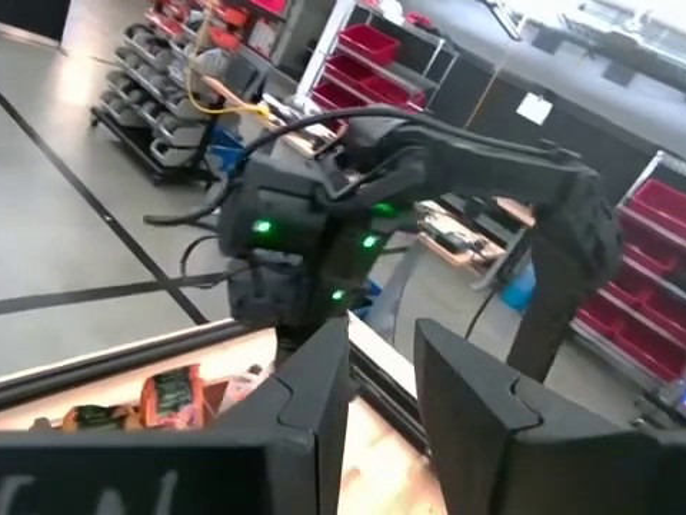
The vector from the surface at <556, 108> to the surface at <478, 70> has a length of 0.87 m.
Along the camera's viewing axis, the surface at <67, 23> is 4.31 m out.
In this image, the depth of the surface at <202, 143> is roughly 3.07 m.
